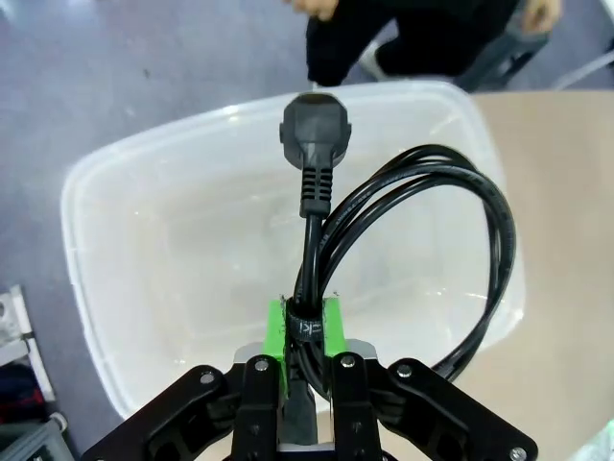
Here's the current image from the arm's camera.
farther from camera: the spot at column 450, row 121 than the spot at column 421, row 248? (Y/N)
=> N.
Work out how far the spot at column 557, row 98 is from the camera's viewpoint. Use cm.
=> 38.6
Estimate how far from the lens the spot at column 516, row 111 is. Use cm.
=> 37.4
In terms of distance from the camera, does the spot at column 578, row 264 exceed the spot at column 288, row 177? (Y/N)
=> Y.
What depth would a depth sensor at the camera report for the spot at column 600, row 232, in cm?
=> 38.8
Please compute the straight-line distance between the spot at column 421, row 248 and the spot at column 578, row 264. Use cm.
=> 26.9
